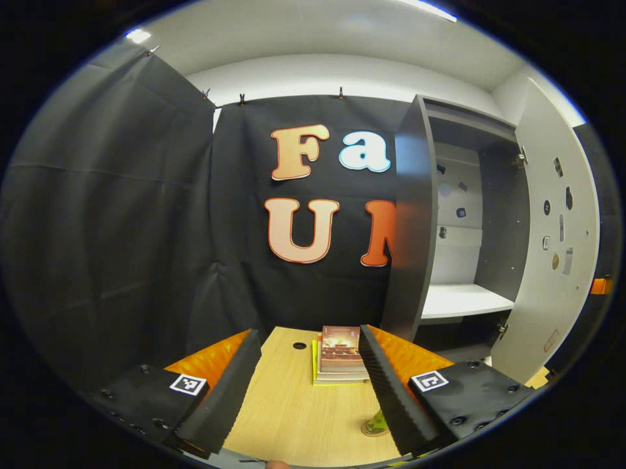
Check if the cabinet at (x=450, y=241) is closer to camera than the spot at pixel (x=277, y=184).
Yes

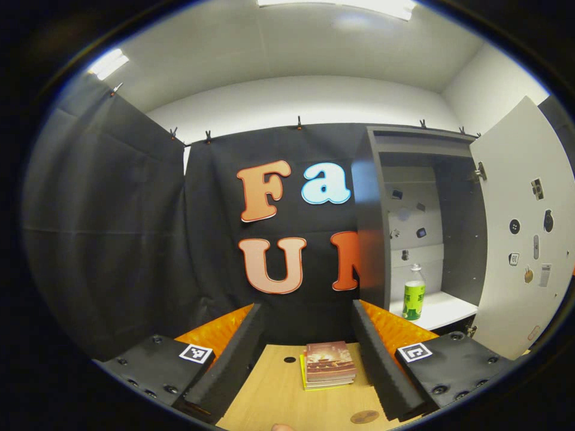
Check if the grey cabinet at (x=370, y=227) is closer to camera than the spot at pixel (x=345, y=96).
Yes

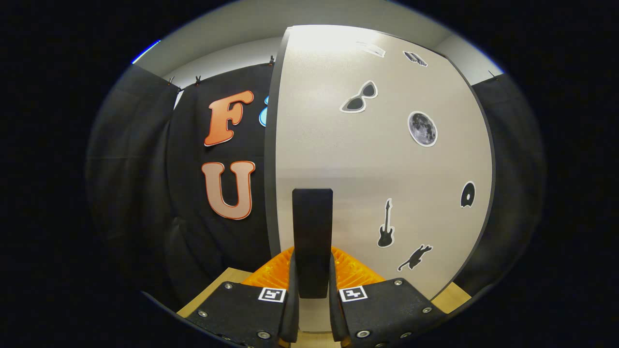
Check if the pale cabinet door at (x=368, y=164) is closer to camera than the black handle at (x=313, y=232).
No

